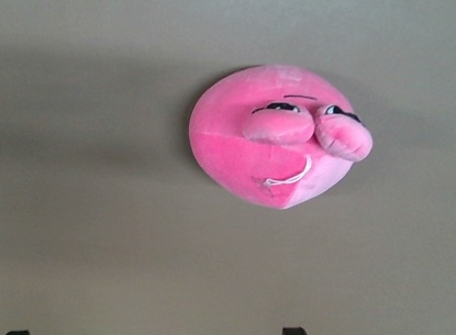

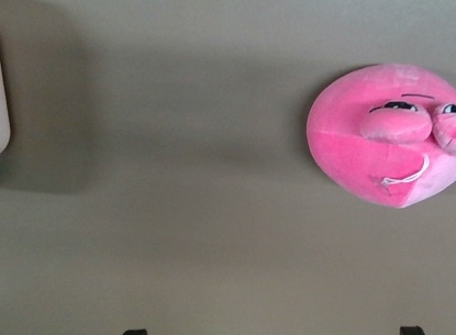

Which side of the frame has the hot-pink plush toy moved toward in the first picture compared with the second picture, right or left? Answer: left
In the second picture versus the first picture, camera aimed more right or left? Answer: left
